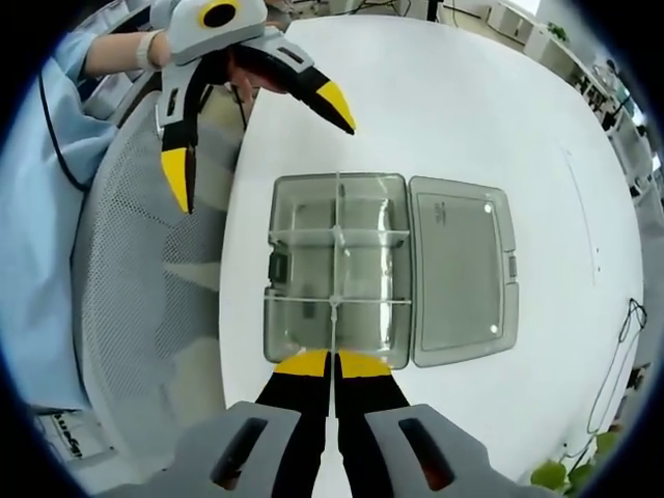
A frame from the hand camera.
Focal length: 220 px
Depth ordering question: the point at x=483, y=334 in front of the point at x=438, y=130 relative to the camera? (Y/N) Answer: Y
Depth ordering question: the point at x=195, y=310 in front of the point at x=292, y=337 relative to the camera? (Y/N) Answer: N
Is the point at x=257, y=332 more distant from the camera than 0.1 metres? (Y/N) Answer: Y
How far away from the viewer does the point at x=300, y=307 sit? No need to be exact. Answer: 0.21 metres
